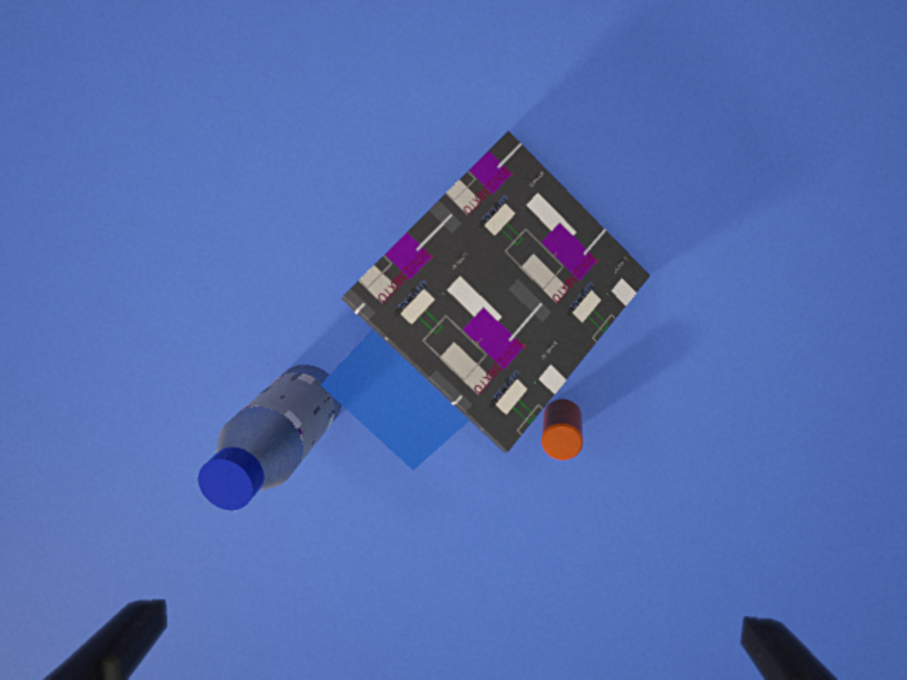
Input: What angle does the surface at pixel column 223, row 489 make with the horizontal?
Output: 0 degrees
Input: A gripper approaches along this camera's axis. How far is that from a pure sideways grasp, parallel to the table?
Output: 69 degrees
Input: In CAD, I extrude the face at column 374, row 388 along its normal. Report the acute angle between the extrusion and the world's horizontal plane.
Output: 90 degrees
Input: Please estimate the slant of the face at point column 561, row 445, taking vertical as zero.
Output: 90 degrees
